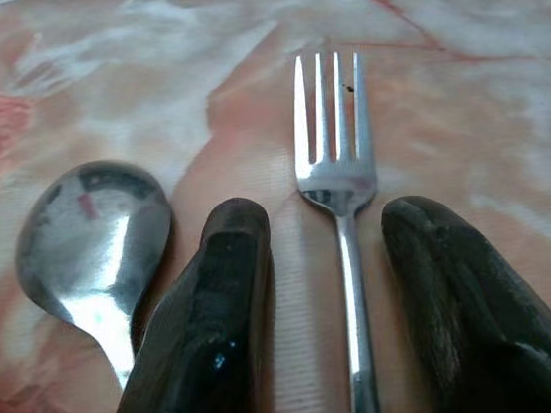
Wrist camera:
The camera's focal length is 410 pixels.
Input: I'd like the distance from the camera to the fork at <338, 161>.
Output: ~4.8 in
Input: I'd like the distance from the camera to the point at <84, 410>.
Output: ~3.5 in
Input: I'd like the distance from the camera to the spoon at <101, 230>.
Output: ~4.1 in
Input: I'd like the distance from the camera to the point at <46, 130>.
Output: ~5.7 in
